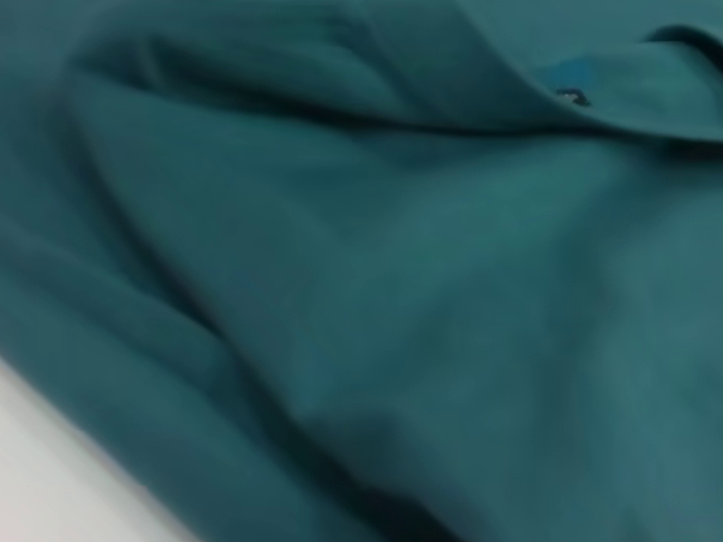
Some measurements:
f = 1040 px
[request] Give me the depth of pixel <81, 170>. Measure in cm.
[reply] 29.7
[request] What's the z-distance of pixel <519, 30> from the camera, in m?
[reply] 0.411
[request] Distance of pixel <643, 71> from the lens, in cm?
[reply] 40.5
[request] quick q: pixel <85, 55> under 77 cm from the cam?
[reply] Yes
